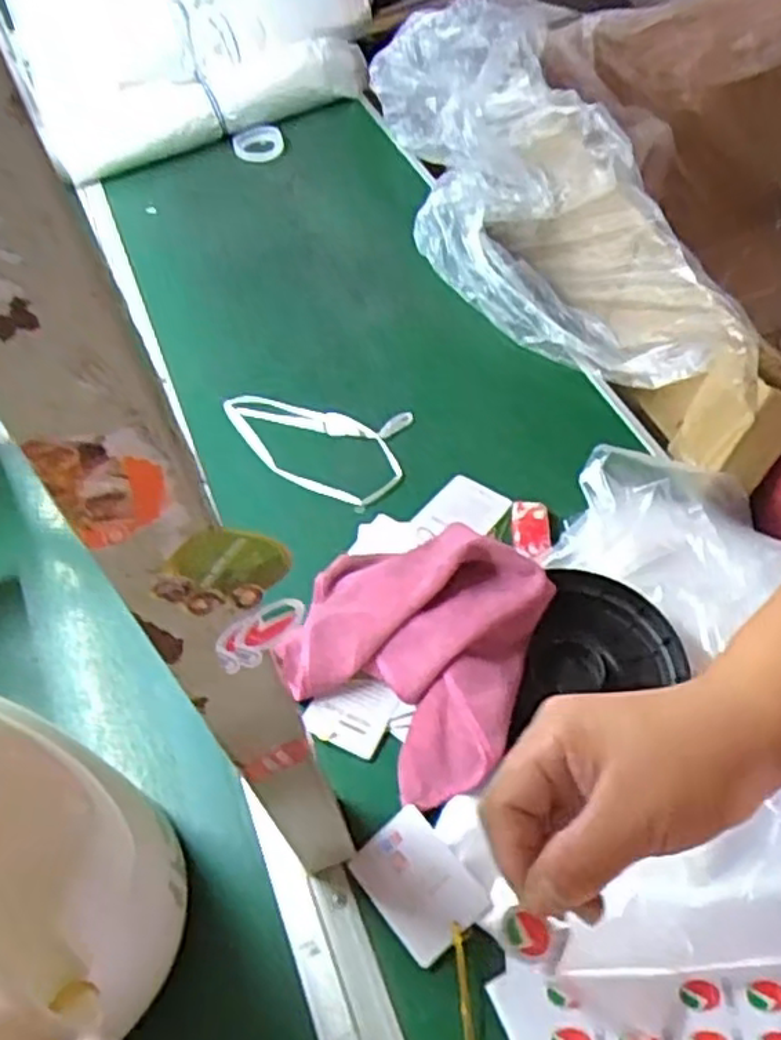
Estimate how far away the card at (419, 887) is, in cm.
45.1
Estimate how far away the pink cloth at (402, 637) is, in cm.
51.2
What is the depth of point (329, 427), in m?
0.657
